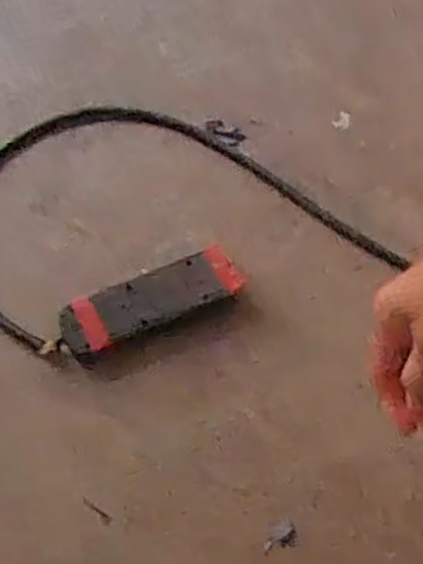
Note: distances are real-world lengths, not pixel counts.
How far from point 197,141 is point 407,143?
0.757 ft

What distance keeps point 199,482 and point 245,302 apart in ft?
0.591

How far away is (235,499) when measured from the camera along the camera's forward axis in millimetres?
688

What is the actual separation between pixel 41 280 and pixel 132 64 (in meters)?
0.264

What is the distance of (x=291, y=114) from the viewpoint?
33.76 inches

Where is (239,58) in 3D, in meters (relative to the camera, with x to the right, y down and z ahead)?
(0.032, -0.249, 0.865)

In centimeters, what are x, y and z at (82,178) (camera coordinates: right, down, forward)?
(-13.6, -10.9, 80.7)

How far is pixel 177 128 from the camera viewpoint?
845 millimetres

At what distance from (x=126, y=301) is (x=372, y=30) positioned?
44.1 centimetres

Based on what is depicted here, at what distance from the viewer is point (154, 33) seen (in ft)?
2.791

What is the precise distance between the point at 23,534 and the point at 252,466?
0.219m

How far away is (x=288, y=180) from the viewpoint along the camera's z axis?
82.7cm

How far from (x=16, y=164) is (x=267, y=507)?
0.438 meters

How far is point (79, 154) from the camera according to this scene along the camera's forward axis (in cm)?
81.7

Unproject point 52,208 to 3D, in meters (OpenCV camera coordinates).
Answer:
(-0.166, -0.075, 0.793)

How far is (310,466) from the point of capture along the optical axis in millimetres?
703

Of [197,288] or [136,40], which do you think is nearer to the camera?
[197,288]

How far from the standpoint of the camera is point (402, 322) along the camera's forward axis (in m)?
0.400

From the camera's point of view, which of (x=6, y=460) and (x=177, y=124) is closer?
(x=6, y=460)

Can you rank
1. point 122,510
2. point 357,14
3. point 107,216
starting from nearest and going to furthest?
point 122,510, point 107,216, point 357,14

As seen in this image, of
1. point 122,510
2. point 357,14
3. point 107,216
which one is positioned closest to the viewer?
point 122,510

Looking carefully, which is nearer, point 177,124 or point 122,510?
point 122,510

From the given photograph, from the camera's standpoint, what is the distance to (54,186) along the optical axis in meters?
0.803
